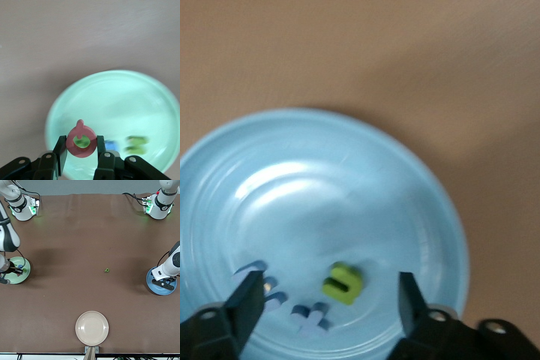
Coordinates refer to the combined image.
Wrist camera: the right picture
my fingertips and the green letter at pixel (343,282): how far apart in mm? about 33 mm
